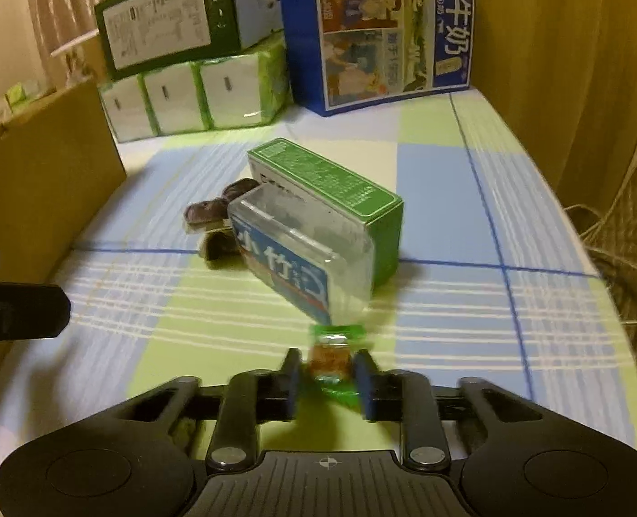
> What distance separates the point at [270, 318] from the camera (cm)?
around 20 centimetres
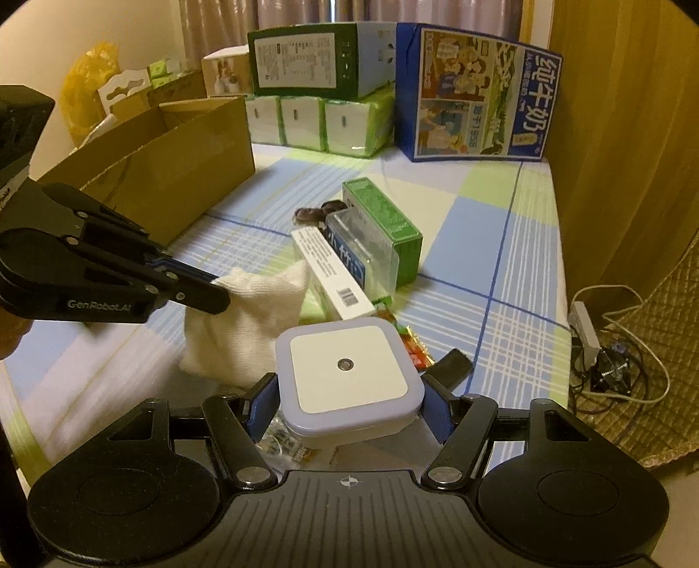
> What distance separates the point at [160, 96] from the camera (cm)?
around 98 centimetres
